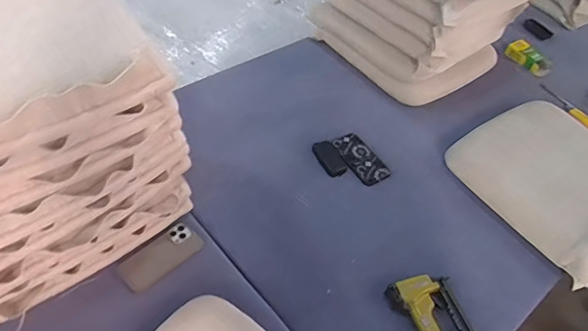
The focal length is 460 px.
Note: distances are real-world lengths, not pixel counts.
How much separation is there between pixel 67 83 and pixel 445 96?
3.624 ft

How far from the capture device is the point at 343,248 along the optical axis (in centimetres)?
104.8

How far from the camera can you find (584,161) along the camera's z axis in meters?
1.23

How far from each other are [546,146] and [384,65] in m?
0.51

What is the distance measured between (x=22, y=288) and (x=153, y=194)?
260 mm

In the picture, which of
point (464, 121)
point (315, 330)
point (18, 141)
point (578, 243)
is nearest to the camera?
point (18, 141)

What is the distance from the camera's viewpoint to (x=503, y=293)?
0.99 metres

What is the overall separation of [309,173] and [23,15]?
69.7 cm

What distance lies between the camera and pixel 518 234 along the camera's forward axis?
1.09 m

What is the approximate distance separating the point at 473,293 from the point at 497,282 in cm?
7.0

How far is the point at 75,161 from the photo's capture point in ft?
2.25

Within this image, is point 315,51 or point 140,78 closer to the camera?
point 140,78

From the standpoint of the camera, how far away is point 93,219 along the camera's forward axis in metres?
0.82

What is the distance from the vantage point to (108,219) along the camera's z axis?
849mm

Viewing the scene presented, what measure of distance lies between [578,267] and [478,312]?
27.3 centimetres

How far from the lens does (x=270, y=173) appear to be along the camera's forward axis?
116.3 centimetres

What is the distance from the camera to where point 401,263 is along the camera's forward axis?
1.03 metres

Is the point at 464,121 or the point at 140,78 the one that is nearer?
the point at 140,78

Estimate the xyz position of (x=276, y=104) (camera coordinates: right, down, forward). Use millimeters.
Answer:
(-50, -181, 1392)

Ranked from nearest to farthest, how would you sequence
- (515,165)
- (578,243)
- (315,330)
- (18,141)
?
(18,141) → (315,330) → (578,243) → (515,165)

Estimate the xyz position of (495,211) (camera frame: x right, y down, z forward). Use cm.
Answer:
(50.4, 11.4, 112.4)

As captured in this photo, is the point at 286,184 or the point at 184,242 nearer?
the point at 184,242

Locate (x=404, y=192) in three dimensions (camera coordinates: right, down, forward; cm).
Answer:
(27.8, 6.9, 114.5)
